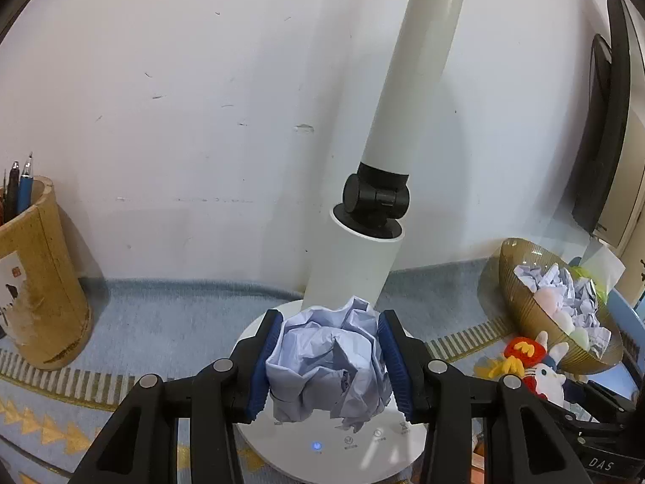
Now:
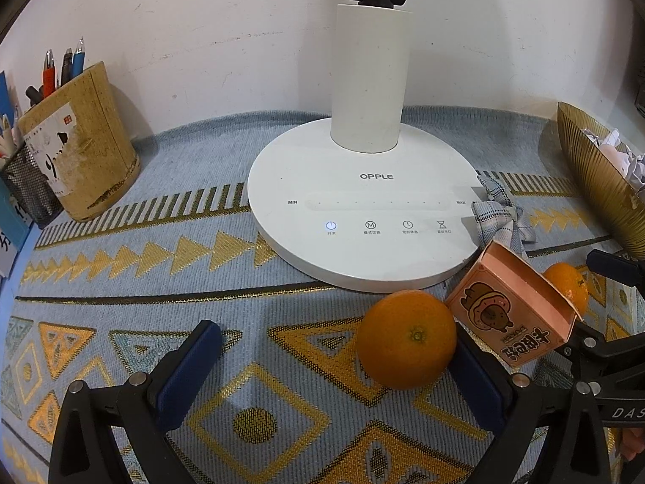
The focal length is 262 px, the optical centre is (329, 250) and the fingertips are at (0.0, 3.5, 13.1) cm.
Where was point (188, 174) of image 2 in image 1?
[151, 350]
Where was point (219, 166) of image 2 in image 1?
[183, 349]
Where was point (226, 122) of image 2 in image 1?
[182, 286]
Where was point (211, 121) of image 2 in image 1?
[167, 282]
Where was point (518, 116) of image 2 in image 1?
[462, 264]
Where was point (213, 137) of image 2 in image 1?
[169, 299]
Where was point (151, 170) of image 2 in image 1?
[105, 327]
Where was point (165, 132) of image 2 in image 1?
[116, 279]
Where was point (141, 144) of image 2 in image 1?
[90, 284]
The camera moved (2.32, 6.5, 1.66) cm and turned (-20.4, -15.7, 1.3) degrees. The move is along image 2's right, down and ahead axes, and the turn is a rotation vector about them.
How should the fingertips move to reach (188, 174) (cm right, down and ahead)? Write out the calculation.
Match in image 1: (151, 350)
Lens distortion: too large to triangulate
Estimated depth: about 15.3 cm
Right of the camera: about -9.5 cm
Down from the camera: about -5.1 cm
Offset = (right, down, depth) - fingertips = (-9.5, -5.1, 15.3) - (0.0, 3.5, 13.1) = (-9.5, -8.6, 2.2) cm
Would closing now pinch that exact spot? no
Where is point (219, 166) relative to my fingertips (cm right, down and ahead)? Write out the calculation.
Match in image 1: (183, 349)
Lens distortion: too large to triangulate
Estimated depth: about 15.6 cm
Right of the camera: about -7.3 cm
Down from the camera: about -5.5 cm
Offset = (right, down, depth) - fingertips = (-7.3, -5.5, 15.6) - (0.0, 3.5, 13.1) = (-7.3, -9.0, 2.5) cm
Would closing now pinch that exact spot? no
